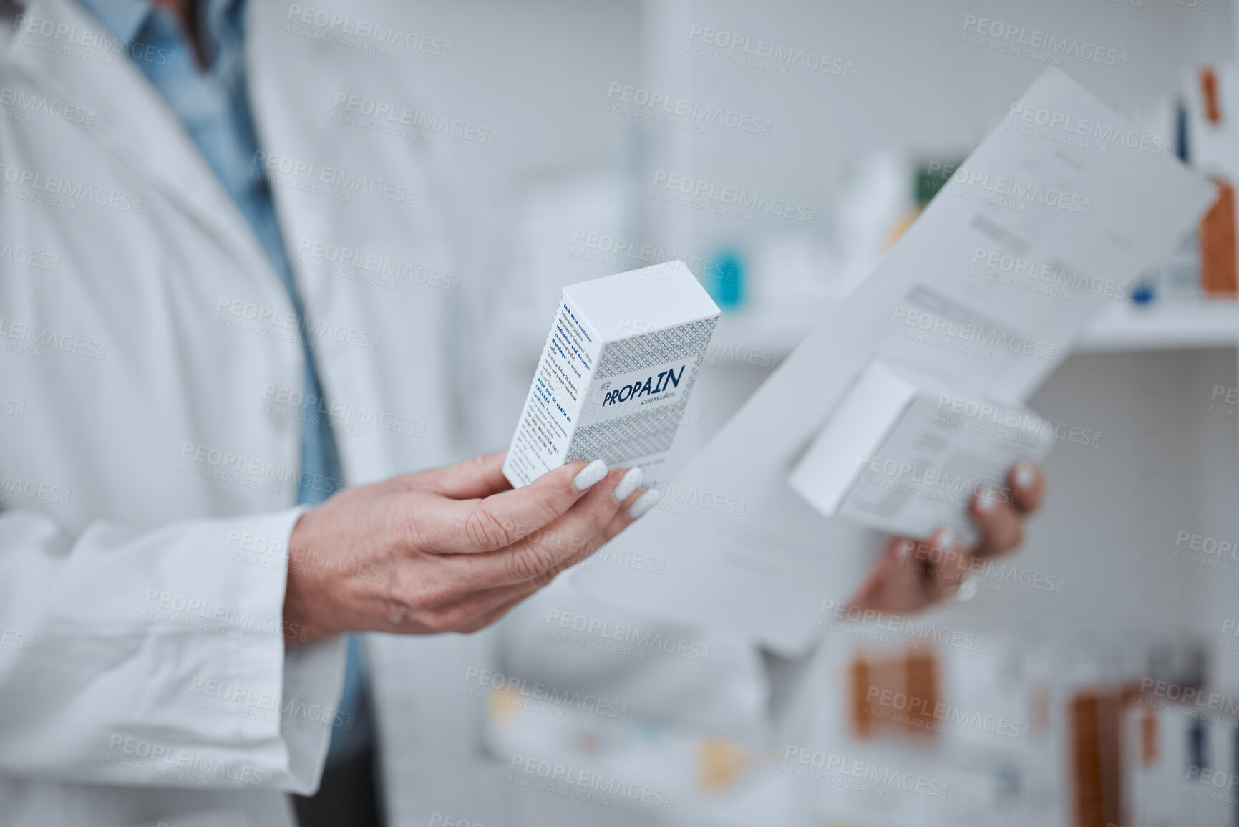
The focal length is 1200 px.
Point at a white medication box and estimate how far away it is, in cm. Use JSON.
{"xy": [915, 452], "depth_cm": 45.9}
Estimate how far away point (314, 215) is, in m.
0.593
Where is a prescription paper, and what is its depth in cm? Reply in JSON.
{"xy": [980, 336], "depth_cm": 47.5}
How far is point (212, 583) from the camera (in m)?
0.429
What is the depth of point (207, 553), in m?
0.433
